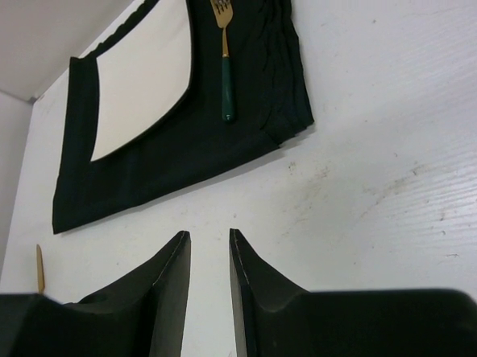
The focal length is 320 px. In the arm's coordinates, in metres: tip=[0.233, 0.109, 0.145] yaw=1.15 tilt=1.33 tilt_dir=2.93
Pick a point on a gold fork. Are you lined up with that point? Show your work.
Gold fork: pixel (223, 11)
Going straight down, the gripper lands at: (325, 266)
Gap right in the image ≈ -0.073 m
Gap up in the image ≈ 0.308 m
Image right, in the arm's axes = (cos(yaw), sin(yaw)) = (cos(1.15), sin(1.15)) = (0.408, 0.913)
Image up, in the arm's axes = (-sin(yaw), cos(yaw)) = (-0.913, 0.408)
Move = gap right × image right + gap up × image up = -0.073 × (0.408, 0.913) + 0.308 × (-0.913, 0.408) = (-0.311, 0.059) m
New position = tip + move = (0.233, 0.109) + (-0.311, 0.059) = (-0.078, 0.168) m
Length of the move = √((-0.311)² + 0.059²) = 0.317 m
Lined up (within 0.02 m)? 0.317 ≥ 0.02, so no
